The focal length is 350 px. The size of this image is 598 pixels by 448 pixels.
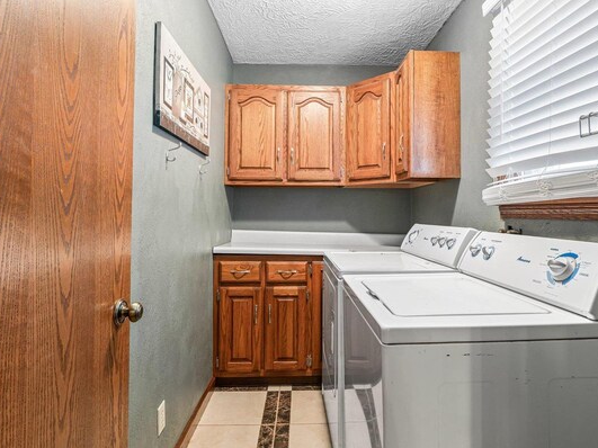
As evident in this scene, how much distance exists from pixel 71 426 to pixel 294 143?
239 cm

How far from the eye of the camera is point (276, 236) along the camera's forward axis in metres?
3.10

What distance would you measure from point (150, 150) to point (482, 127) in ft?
5.41

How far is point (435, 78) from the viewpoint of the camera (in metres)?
2.13

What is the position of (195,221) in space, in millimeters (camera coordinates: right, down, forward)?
(-591, -17, 2010)

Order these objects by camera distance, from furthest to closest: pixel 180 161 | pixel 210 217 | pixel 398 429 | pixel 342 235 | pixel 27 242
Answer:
1. pixel 342 235
2. pixel 210 217
3. pixel 180 161
4. pixel 398 429
5. pixel 27 242

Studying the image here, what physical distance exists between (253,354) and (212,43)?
2.12 m

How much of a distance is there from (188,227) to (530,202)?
1.61m

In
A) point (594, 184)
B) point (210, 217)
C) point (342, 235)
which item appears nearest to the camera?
point (594, 184)

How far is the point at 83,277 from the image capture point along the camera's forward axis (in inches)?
27.1

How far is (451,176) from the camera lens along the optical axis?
214 centimetres

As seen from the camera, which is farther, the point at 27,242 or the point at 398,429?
the point at 398,429

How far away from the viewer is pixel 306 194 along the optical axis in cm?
311

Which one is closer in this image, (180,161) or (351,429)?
(351,429)

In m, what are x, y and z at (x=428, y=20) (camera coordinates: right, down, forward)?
(0.88, -1.38, 2.32)

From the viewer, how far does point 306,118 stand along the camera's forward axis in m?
2.79

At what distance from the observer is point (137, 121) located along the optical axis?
126cm

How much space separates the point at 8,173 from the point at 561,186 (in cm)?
146

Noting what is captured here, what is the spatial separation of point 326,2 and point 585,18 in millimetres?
1465

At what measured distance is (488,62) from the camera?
1776 mm

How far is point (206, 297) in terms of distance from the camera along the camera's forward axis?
7.58 ft

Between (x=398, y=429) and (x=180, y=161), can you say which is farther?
(x=180, y=161)

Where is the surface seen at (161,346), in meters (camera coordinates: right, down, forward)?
(-0.59, 0.53, 1.53)
